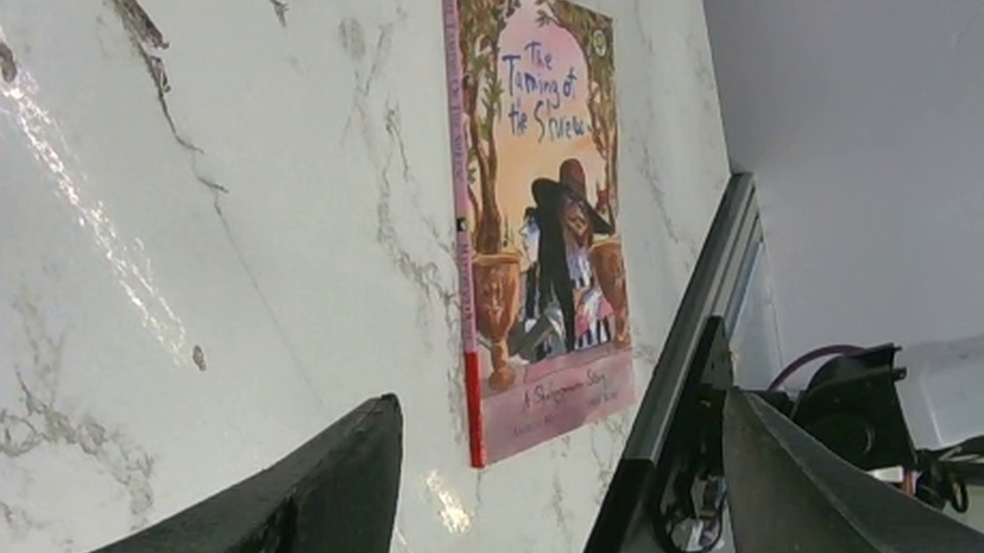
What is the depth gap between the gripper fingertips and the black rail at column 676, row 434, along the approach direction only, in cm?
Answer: 20.8 centimetres
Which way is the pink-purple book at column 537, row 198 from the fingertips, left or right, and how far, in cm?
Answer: left 1.2 centimetres
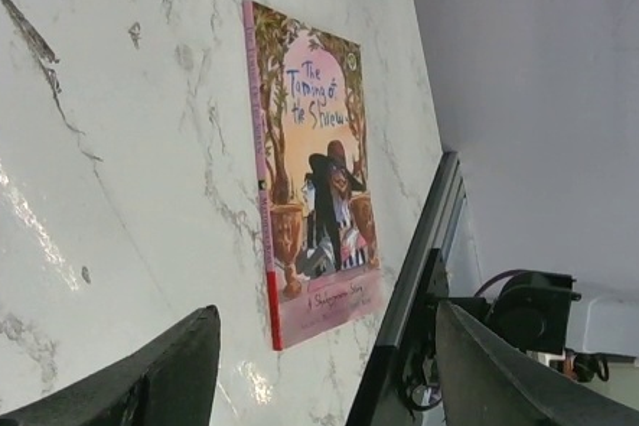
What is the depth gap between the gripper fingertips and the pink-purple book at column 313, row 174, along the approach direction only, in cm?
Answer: 18.7 centimetres
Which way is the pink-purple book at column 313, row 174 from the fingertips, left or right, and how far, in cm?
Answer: left 1.0 centimetres
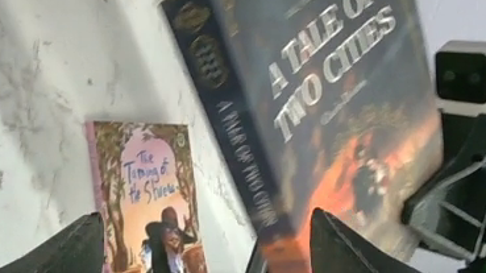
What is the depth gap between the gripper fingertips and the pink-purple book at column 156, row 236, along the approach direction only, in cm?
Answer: 14.3 centimetres
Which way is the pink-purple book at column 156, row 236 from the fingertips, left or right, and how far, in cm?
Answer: left 4.4 centimetres
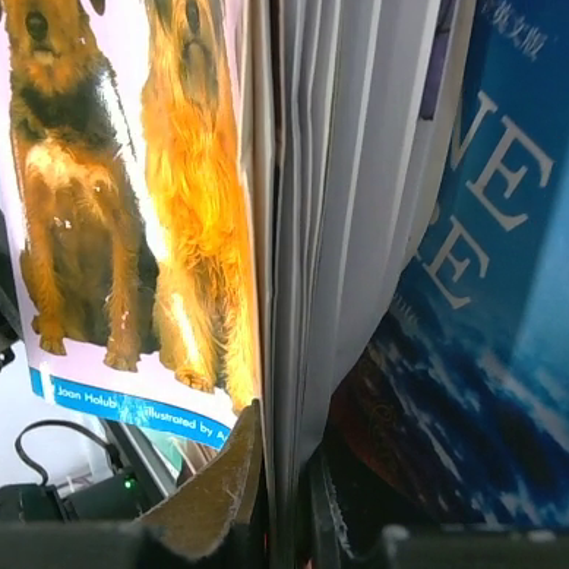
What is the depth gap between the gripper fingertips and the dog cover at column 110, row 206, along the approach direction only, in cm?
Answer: 5.2 centimetres
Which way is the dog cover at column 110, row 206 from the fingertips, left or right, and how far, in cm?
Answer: left 5.0 centimetres
